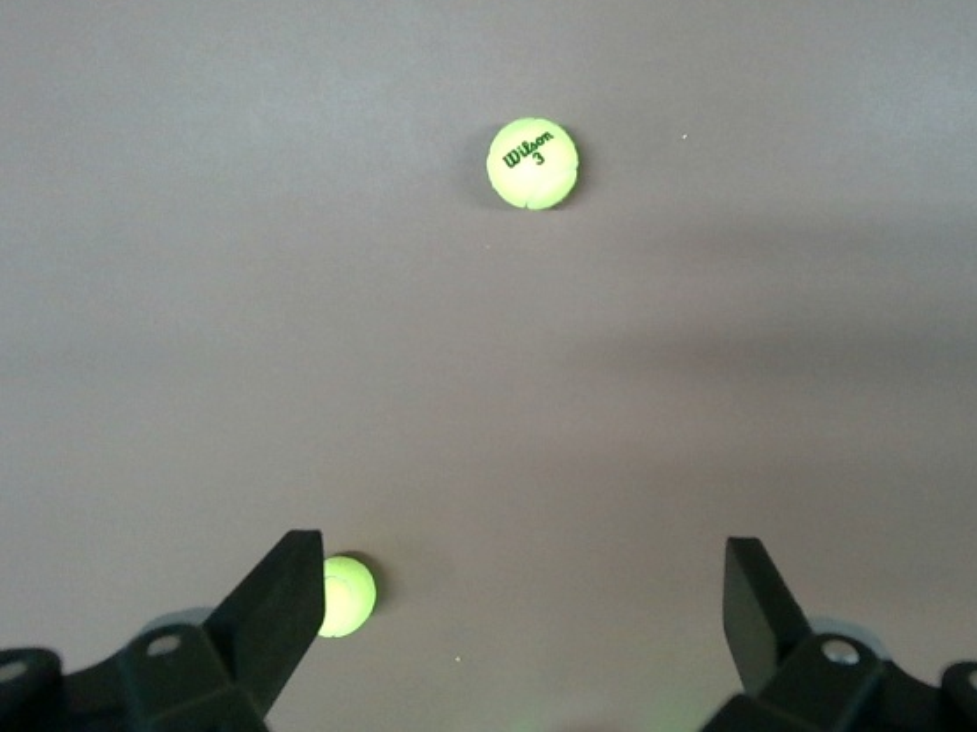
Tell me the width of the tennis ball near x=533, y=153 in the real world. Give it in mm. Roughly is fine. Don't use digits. sixty-six millimetres
